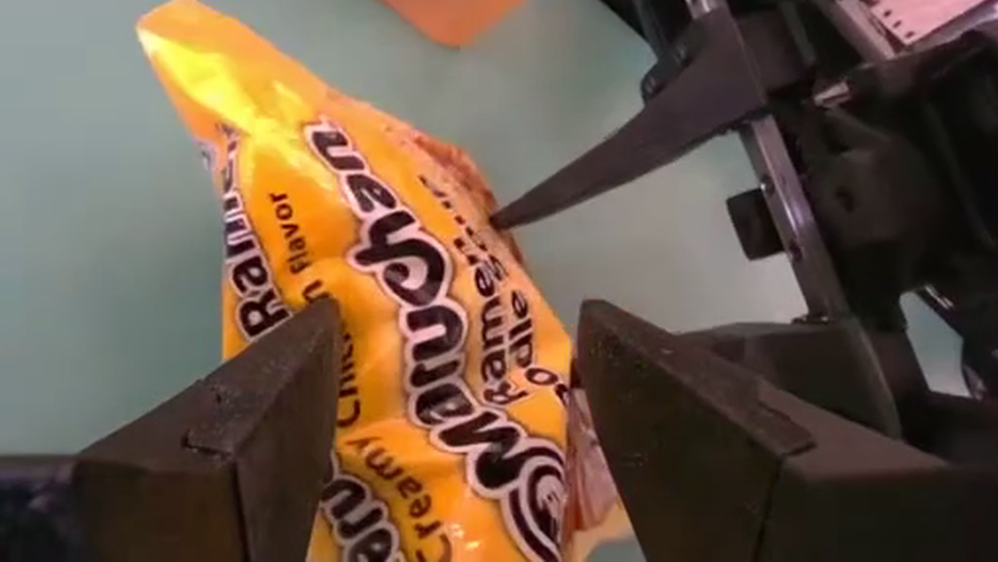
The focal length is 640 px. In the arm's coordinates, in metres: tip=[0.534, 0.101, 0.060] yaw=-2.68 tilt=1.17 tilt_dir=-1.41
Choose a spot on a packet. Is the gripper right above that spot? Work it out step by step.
Packet: pixel (382, 267)
Where the gripper would land: (325, 423)
Offset right in the picture ≈ -0.018 m (measured parallel to the ground, though from here the point appears right of the landing spot)
Offset up in the picture ≈ 0.004 m
Picture right, in the arm's axes = (cos(yaw), sin(yaw)) = (cos(-2.68), sin(-2.68)) = (-0.895, -0.445)
Picture up, in the arm's axes = (-sin(yaw), cos(yaw)) = (0.445, -0.895)
Move = offset right × picture right + offset up × picture up = -0.018 × (-0.895, -0.445) + 0.004 × (0.445, -0.895) = (0.018, 0.004) m
Target = tip + move = (0.534, 0.101) + (0.018, 0.004) = (0.552, 0.105) m
Length of the move = √(0.018² + 0.004²) = 0.018 m
Lined up (within 0.02 m)? 0.018 < 0.02, so yes
